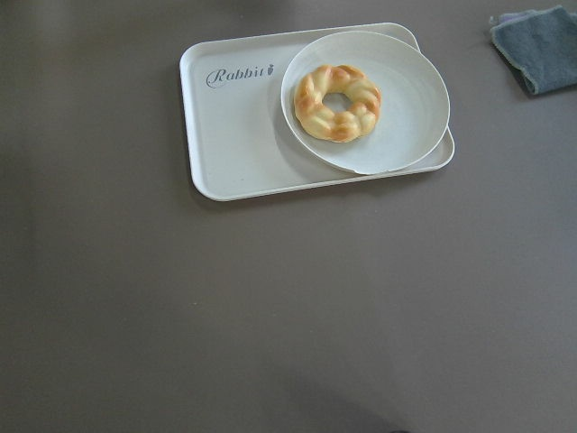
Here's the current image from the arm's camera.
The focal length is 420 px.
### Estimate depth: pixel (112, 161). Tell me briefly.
Seen from the camera, pixel (112, 161) lies at a depth of 48 centimetres.

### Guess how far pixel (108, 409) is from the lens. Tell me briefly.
Along the camera's viewing axis, pixel (108, 409) is 39 centimetres out.

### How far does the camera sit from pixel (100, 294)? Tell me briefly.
Seen from the camera, pixel (100, 294) lies at a depth of 43 centimetres.

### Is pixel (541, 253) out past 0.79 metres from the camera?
No.

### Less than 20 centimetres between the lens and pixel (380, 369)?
No.

